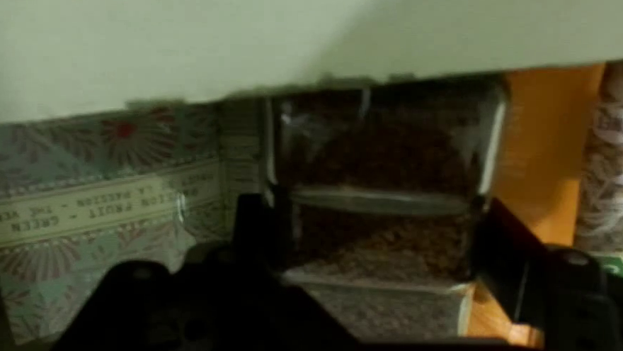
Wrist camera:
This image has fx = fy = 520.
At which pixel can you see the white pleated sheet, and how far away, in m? I don't see any white pleated sheet in this image.
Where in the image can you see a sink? I'd need a view that shows the sink, and this one doesn't.
Checking: how far is pixel column 615, row 123 from my camera right now? No need to be exact. around 0.18 m
Is the patterned tea box @ column 94, row 214 nearer to the camera than pixel column 378, row 23, or the other way round? pixel column 378, row 23
